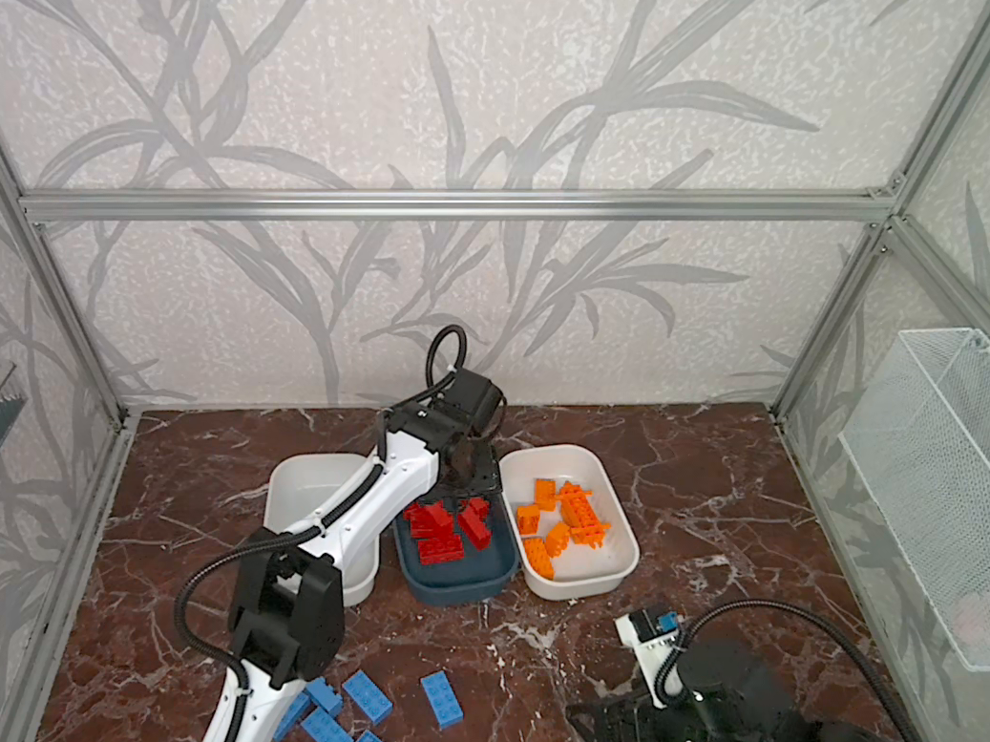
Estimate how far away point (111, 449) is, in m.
1.23
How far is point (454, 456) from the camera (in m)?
0.74
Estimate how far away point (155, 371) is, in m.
1.21
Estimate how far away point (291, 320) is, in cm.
113.2
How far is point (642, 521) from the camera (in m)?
1.09
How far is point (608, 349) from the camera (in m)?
1.19
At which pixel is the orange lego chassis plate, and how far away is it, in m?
(579, 515), 1.035 m
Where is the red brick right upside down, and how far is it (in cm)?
(435, 549), 102.1 cm
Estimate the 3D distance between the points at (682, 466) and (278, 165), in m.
0.77
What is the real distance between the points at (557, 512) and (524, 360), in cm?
28.2
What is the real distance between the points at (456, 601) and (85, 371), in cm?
70.3
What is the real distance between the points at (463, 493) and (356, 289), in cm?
39.4
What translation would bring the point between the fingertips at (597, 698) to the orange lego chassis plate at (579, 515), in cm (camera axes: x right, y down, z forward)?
4.4, -18.0, 27.8
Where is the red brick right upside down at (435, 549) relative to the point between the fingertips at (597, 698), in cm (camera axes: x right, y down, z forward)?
-16.8, -13.1, 26.3
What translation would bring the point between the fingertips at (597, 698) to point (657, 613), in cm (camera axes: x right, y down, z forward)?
3.5, -10.9, -8.8
